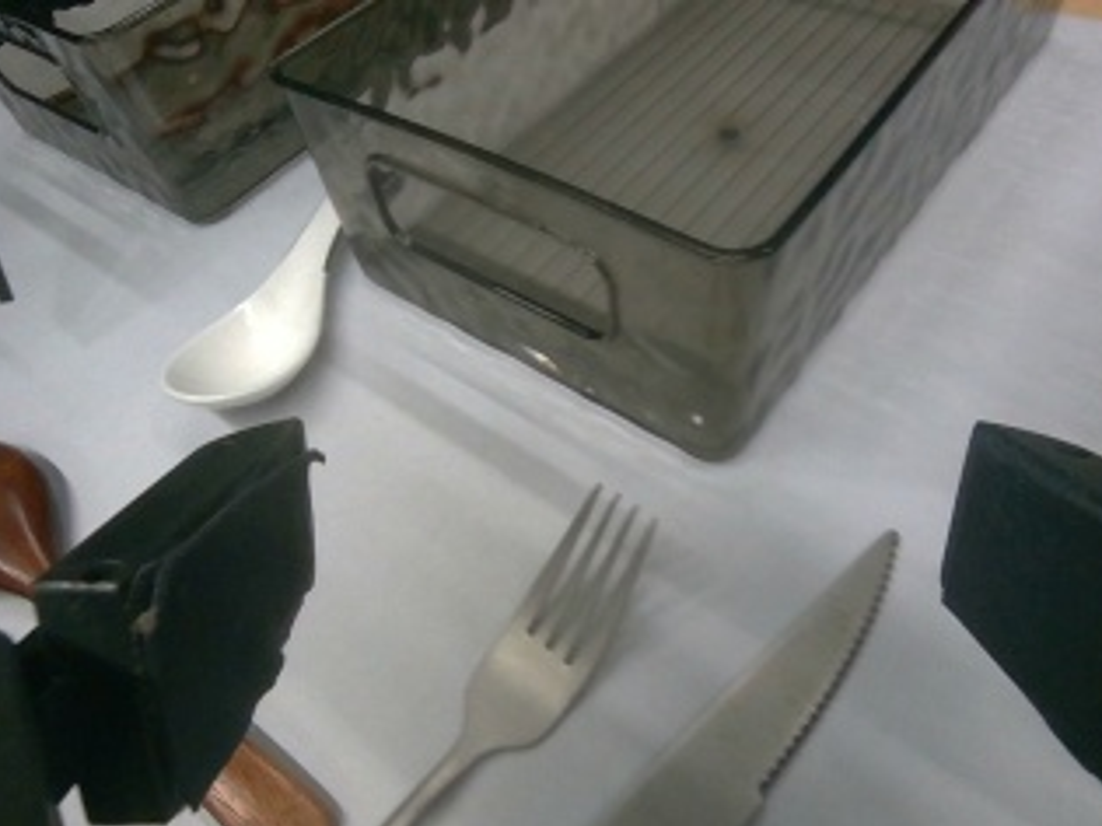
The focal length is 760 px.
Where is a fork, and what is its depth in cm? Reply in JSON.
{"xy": [547, 645], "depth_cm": 17.8}
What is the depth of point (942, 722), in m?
0.162
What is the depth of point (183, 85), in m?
0.263
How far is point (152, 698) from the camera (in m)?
0.061
